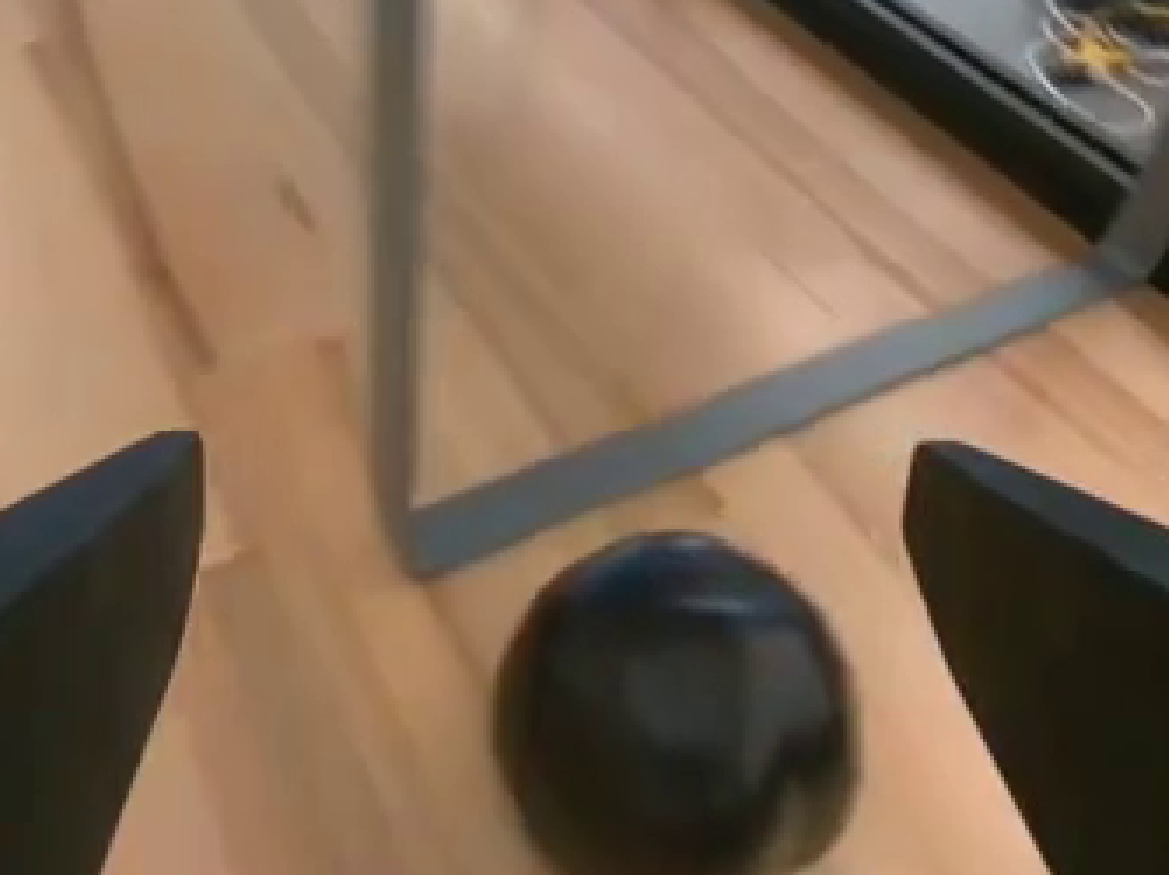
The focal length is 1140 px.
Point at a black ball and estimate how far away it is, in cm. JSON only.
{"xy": [680, 677], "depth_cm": 16.2}
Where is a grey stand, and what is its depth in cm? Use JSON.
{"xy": [397, 173], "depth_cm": 16.2}
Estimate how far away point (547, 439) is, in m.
0.249
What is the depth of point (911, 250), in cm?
31.1
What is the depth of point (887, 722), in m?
0.206
